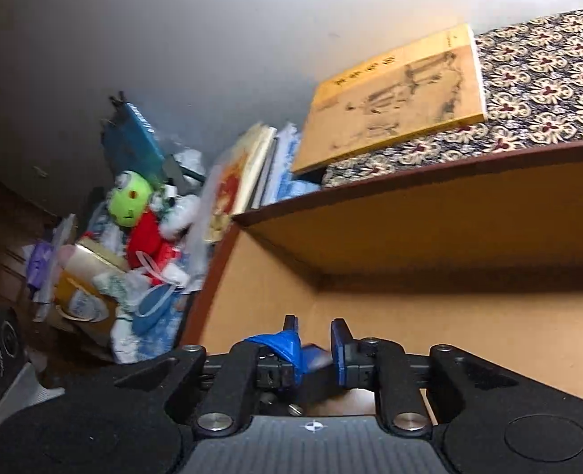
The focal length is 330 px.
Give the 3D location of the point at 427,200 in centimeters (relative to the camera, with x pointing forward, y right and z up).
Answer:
(14.7, 6.4, 1.7)

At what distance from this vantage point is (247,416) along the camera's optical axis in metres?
0.061

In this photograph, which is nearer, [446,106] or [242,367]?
[242,367]

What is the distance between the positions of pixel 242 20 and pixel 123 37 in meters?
0.257

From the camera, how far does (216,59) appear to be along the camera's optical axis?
1.611 ft

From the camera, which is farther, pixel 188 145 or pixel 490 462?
pixel 188 145

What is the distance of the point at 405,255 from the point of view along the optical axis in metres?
0.205

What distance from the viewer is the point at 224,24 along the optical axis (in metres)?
0.425

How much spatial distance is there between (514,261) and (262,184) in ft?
1.253

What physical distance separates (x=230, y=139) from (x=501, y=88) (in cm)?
52.1

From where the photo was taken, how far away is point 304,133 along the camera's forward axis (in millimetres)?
444

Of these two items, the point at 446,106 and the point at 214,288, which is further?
the point at 446,106

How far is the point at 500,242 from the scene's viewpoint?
0.503ft

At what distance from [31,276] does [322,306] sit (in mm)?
1072

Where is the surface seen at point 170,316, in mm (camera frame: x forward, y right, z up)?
(527, -206, -132)

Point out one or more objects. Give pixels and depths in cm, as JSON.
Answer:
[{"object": "green-headed toy", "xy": [131, 203], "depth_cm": 65.1}]

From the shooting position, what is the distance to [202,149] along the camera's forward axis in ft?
2.309

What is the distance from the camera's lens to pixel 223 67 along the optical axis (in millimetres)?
504
